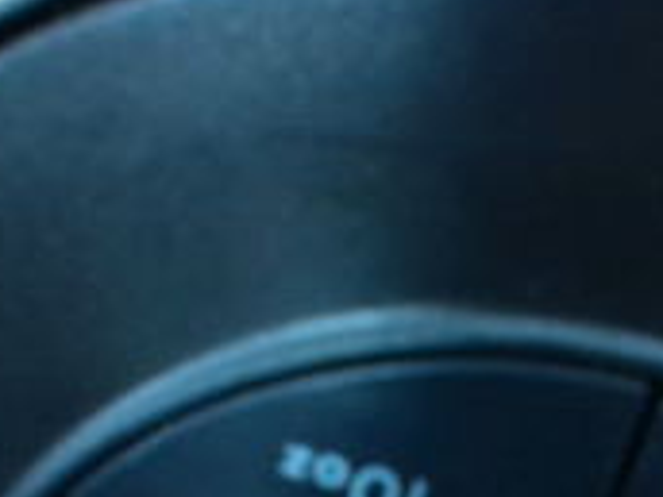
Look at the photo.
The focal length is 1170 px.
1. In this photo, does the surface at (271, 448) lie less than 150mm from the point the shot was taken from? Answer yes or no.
yes
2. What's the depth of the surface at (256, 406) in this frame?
roughly 62mm
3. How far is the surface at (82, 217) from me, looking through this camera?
roughly 60mm
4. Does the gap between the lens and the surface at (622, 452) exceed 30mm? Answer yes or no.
yes
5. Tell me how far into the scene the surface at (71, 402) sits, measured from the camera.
roughly 64mm
